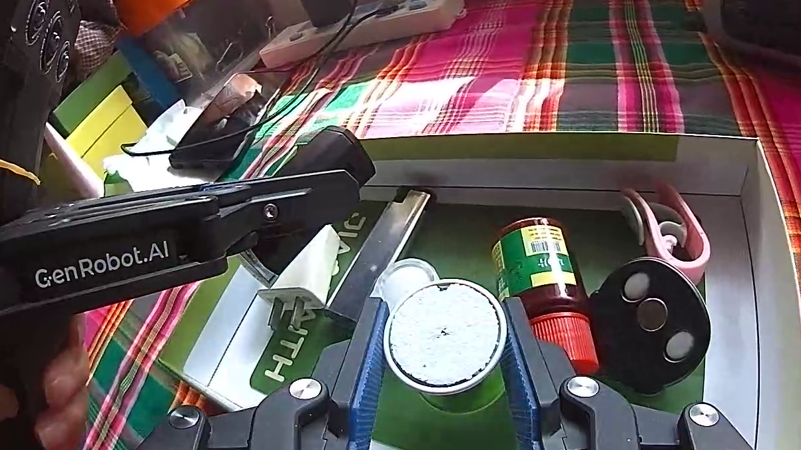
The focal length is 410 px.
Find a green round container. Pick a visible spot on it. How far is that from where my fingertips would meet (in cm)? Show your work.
Where the fingertips would meet: pixel (441, 320), depth ≈ 12.9 cm
Green round container: pixel (445, 337), depth ≈ 10.7 cm
Forward = object depth - fingertip depth = 10.7 - 12.9 = -2.2 cm
Right of the fingertips ≈ 0.1 cm
Down from the fingertips ≈ -0.1 cm
Distance = √(forward² + right² + down²) = √((-2.2)² + 0.1² + (-0.1)²) = 2.2 cm
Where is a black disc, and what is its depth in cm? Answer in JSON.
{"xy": [650, 327], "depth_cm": 11.3}
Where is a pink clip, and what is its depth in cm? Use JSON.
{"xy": [659, 243], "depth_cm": 13.6}
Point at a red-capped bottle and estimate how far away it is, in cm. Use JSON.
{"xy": [540, 281], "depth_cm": 12.9}
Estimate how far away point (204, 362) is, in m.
0.170
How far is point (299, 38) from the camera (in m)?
0.443
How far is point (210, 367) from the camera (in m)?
0.173
